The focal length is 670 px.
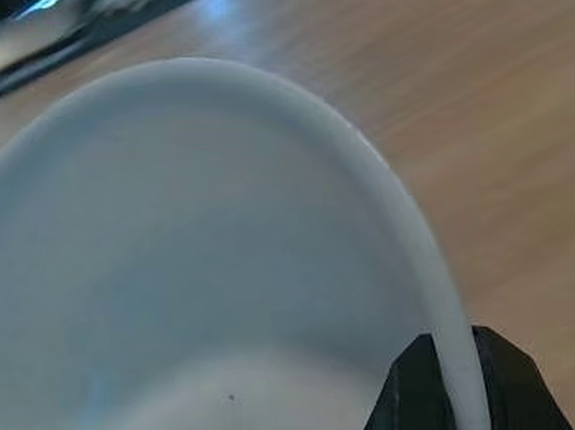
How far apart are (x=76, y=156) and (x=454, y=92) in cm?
26.0

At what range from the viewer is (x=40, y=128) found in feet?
0.450

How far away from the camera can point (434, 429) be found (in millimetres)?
72

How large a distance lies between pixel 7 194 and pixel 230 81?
0.060 metres

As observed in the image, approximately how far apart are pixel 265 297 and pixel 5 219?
57 mm

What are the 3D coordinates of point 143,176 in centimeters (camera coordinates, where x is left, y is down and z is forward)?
(2.8, -0.7, 13.8)

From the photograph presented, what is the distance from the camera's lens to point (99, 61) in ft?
2.359

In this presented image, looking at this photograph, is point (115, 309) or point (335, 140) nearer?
point (335, 140)

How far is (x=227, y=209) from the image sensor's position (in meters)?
0.133

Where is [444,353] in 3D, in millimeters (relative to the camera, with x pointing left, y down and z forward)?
(-19, 17, 78)

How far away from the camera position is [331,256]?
0.391ft

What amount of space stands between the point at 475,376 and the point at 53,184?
0.100 meters

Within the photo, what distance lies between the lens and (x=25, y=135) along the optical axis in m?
0.139

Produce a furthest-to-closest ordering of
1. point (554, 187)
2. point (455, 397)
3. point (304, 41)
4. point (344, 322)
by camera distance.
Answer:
point (304, 41), point (554, 187), point (344, 322), point (455, 397)

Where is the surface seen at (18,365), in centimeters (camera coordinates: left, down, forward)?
(5.8, 3.3, 15.2)

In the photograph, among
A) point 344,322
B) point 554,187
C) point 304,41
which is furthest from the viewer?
point 304,41

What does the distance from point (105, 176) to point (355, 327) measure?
6.0 centimetres

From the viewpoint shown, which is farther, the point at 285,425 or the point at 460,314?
the point at 285,425

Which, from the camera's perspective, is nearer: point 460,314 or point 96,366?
point 460,314

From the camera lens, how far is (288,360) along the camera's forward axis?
130 mm

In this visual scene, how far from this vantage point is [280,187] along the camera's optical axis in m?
0.122

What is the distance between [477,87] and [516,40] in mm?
44

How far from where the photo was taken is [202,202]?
135 mm
